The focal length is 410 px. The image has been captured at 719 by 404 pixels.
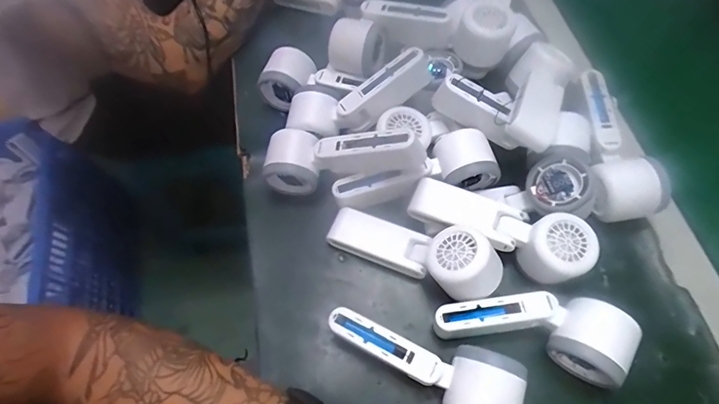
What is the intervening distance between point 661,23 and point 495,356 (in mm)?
693

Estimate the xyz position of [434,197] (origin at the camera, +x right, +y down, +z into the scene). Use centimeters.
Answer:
(7.2, -0.4, 39.2)

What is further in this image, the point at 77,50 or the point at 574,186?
the point at 77,50

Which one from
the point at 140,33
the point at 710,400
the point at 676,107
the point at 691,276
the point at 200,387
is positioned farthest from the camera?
the point at 676,107

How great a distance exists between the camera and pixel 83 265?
88.6cm

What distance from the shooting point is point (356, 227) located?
0.398 m

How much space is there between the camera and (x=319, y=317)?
39.1 cm

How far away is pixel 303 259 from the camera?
413 mm

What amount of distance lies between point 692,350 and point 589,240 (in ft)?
0.440

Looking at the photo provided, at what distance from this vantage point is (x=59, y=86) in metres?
0.571

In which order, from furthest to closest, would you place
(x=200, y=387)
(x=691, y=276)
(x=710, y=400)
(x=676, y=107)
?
(x=676, y=107), (x=691, y=276), (x=710, y=400), (x=200, y=387)

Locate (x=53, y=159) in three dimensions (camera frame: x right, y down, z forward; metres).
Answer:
(-0.591, -0.081, 0.790)

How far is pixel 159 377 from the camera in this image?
0.303 meters

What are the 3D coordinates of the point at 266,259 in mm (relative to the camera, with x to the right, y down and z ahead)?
(-94, 57, 411)

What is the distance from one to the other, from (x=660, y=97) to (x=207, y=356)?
0.840m

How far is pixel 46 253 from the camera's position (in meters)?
0.815

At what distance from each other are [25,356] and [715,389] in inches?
21.11

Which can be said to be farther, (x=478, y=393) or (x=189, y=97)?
(x=189, y=97)

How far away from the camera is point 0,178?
0.842 metres

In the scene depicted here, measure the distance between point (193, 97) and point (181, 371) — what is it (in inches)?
15.18

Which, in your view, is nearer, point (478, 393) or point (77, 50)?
point (478, 393)

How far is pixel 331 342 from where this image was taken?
0.381 meters

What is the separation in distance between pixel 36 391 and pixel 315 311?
21.4 cm
